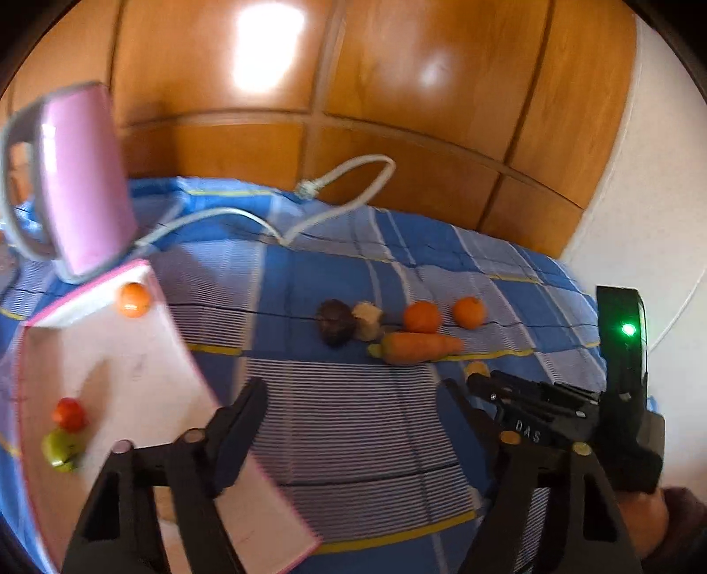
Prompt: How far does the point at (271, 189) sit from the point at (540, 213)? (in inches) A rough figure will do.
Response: approximately 24 inches

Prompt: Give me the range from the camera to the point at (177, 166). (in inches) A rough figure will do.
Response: approximately 14 inches

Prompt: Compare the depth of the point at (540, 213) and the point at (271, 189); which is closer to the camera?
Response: the point at (271, 189)

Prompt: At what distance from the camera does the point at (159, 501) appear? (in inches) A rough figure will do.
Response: approximately 4 inches

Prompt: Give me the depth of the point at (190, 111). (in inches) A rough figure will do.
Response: approximately 11 inches

